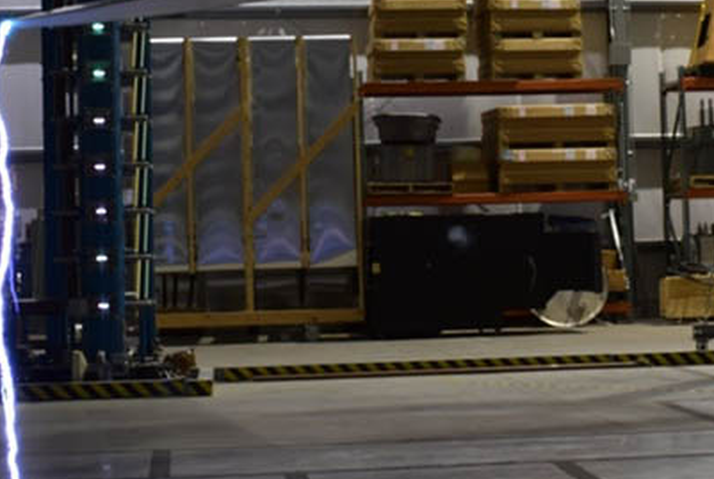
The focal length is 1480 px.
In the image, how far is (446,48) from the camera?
16.1 meters

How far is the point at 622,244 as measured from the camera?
17.3 meters

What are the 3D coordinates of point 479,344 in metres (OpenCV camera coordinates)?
(1.23, 1.05, 14.79)

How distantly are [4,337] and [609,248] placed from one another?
8.64m

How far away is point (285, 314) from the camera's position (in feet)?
52.5

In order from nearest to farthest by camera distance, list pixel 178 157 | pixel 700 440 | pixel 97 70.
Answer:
pixel 700 440 < pixel 97 70 < pixel 178 157

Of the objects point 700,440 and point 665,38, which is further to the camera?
point 665,38

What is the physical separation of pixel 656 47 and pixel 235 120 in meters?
5.34

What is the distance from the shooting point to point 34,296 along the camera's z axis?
1128cm

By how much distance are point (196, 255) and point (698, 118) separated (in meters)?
6.26

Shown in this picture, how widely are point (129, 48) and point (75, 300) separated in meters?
1.95

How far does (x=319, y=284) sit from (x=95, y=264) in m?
6.13

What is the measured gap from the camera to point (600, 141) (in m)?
16.2

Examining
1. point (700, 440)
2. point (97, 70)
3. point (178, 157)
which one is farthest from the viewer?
point (178, 157)

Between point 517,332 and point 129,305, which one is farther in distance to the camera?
point 517,332

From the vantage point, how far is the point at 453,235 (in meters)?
16.0

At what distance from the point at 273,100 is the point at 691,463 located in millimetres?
9956

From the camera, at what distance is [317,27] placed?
57.6 feet

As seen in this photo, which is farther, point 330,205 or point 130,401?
point 330,205

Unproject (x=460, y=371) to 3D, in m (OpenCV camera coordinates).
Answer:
(0.83, 1.06, 11.93)

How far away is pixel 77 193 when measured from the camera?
10.5m

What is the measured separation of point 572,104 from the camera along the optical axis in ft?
56.3

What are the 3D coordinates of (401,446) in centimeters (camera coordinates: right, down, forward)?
(23, 107, 775)
